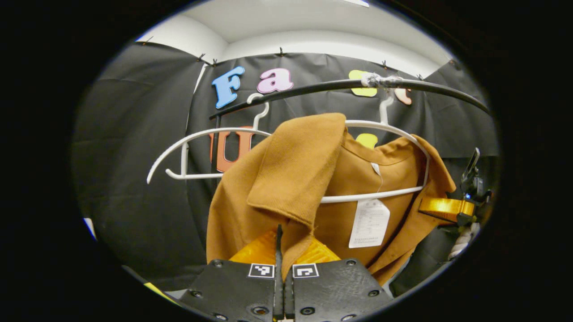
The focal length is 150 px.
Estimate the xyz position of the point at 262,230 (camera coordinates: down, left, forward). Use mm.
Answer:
(65, 21, 111)

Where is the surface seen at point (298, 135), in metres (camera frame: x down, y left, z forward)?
(-0.026, -0.010, 0.111)

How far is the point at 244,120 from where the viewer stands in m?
0.750

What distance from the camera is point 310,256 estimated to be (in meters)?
0.076

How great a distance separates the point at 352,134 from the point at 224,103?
75.9 cm

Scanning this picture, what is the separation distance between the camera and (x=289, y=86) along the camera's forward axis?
0.712 metres

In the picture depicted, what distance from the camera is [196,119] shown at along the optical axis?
0.744 m

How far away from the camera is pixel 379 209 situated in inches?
5.68

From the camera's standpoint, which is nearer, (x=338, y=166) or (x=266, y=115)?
(x=338, y=166)

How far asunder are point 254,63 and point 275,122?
56.6cm

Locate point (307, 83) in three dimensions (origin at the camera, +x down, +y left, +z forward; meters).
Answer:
(-0.530, -0.124, 0.700)

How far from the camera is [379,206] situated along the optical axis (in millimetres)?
145

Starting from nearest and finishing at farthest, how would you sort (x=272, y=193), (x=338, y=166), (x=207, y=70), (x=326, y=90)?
(x=272, y=193)
(x=338, y=166)
(x=326, y=90)
(x=207, y=70)

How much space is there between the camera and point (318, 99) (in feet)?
2.286

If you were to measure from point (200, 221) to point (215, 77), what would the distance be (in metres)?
1.136

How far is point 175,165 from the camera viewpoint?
649mm

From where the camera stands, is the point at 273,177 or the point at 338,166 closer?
the point at 273,177

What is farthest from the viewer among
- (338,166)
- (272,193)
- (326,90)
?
(326,90)

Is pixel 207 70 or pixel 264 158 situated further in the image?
pixel 207 70

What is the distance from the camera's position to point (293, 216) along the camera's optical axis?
0.084 metres

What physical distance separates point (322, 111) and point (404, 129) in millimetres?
523

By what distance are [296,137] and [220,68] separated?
3.713ft

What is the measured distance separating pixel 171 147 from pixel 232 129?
107mm
